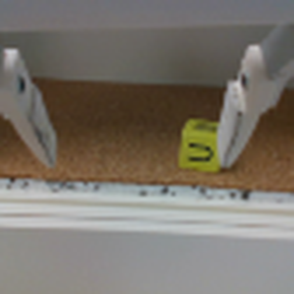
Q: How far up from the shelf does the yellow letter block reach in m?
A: 0.04 m
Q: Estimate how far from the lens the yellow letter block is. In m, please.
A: 0.31 m
